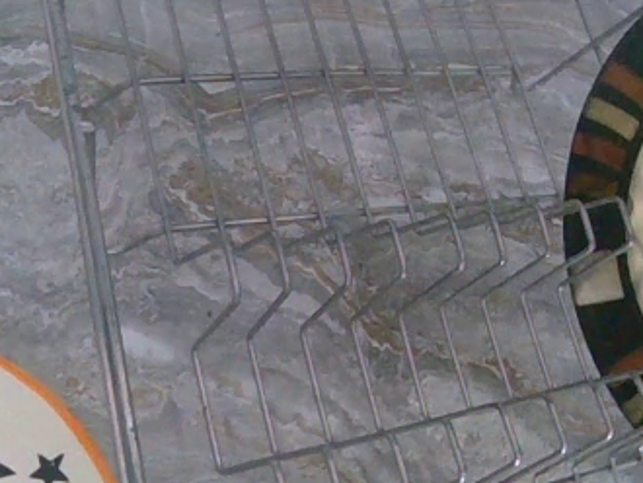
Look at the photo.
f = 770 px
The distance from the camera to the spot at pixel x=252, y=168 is 39.5 centimetres.
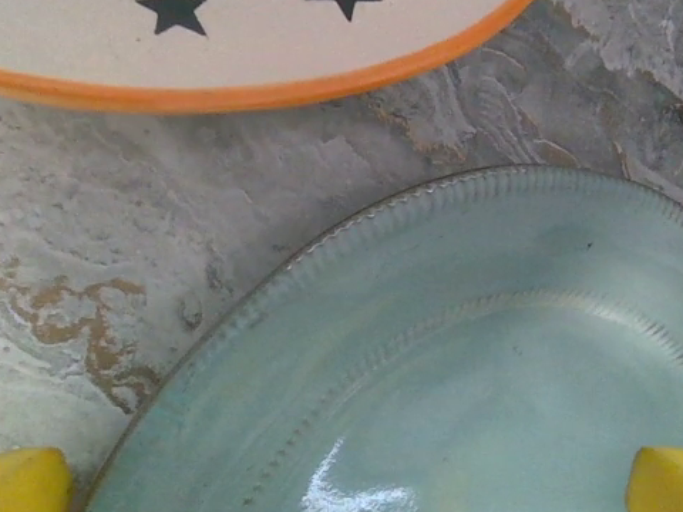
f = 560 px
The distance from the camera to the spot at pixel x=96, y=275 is 10.8 centimetres.
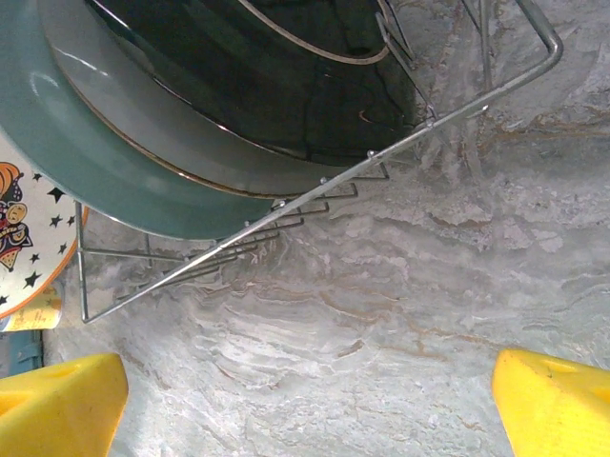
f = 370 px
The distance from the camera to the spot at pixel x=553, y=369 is 7.8 centimetres.
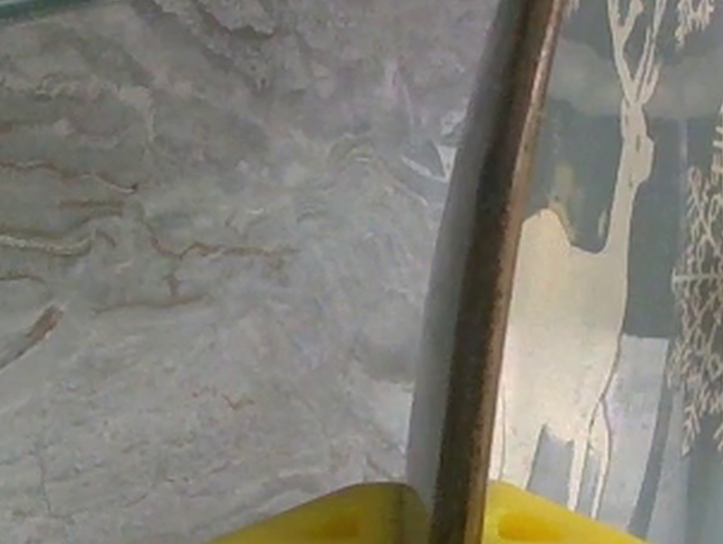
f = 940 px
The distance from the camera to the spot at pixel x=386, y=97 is 38.5 centimetres.
